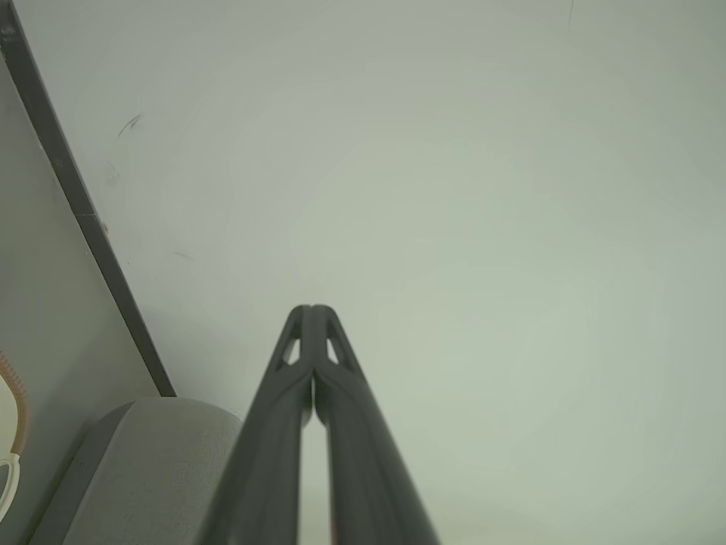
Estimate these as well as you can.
Which lies at a shorter distance from the camera: the surface at [342, 293] or the surface at [491, 85]?

The surface at [491, 85].

For this image, determine the depth of the surface at [322, 126].

67.5 cm.

Now find how far the surface at [491, 85] is from the surface at [236, 196].

50.5 cm.

What's the camera's distance to the surface at [179, 344]?

88.3 cm.

The surface at [38, 98] is how far from the camera?

58.4 cm.

Let me know the depth of the surface at [236, 196].

71.6 cm.

For this image, determine the depth of the surface at [329, 130].

68.0 cm.

